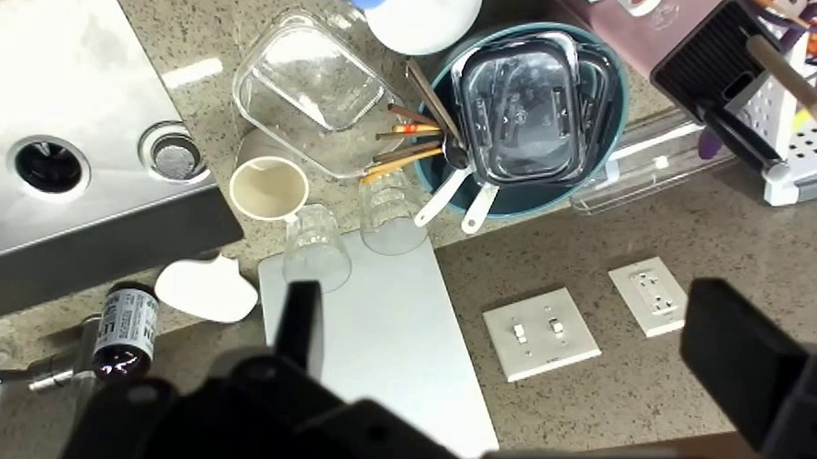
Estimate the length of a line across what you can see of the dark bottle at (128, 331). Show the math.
Actual size: about 7.2 cm
Edges: (98, 328), (155, 335)
Size in pixels = sqrt((155 - 98)^2 + (335 - 328)^2) = 57 px
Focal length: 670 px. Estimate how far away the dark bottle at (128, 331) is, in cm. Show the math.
Depth = focal length * actual size / size in pixels = 670 * 7.2 / 57 = 84.6 cm
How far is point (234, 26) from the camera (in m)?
0.744
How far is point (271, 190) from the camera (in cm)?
79.7
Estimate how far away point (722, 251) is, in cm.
86.6
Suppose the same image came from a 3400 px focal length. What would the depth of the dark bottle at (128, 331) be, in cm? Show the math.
Depth = focal length * actual size / size in pixels = 3400 * 7.2 / 57 = 429.5 cm
